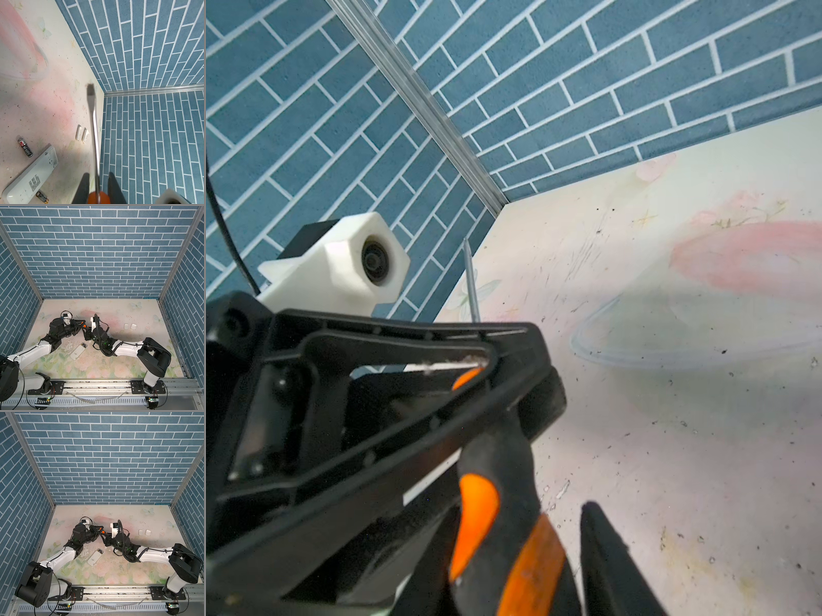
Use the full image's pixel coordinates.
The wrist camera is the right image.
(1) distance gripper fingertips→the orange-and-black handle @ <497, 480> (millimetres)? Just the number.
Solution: 24
